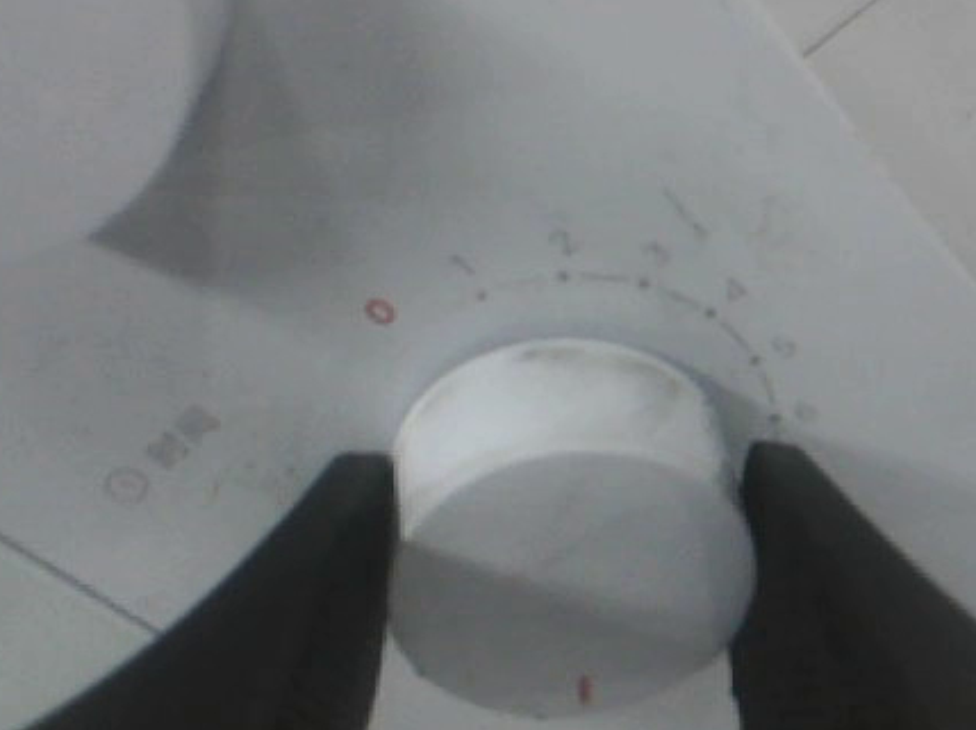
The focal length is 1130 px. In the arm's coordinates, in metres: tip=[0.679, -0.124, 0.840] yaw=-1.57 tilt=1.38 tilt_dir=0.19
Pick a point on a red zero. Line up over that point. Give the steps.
Red zero: at (378, 312)
Spot straight below the gripper: (551, 538)
Offset right in the picture ~ 0.007 m (measured in the arm's xy plane; from this camera angle, the point appears left of the landing spot)
Offset up in the picture ~ 0.004 m
Picture right, in the arm's axes = (cos(yaw), sin(yaw)) = (cos(-1.57), sin(-1.57)) = (0.001, -1.000)
Picture up, in the arm's axes = (-sin(yaw), cos(yaw)) = (1.000, 0.001)
Move = offset right * picture right + offset up * picture up = 0.007 * (0.001, -1.000) + 0.004 * (1.000, 0.001) = (0.004, -0.007) m
Target = tip + move = (0.679, -0.124) + (0.004, -0.007) = (0.683, -0.131) m
Distance to move = sqrt(0.004**2 + (-0.007)**2) = 0.008 m
Lined up already (within 0.02 m)? 0.008 < 0.02, so yes
